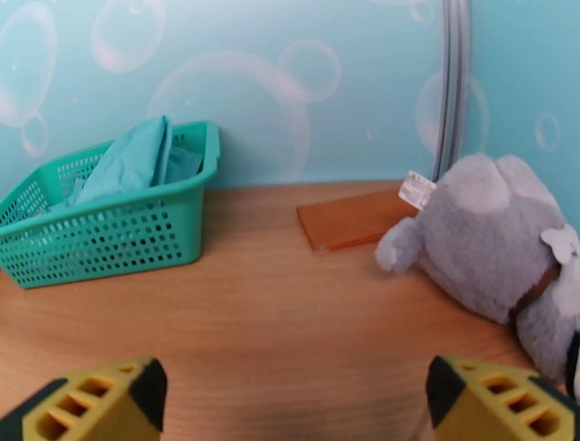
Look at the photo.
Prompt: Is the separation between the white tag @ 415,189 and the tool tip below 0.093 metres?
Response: No

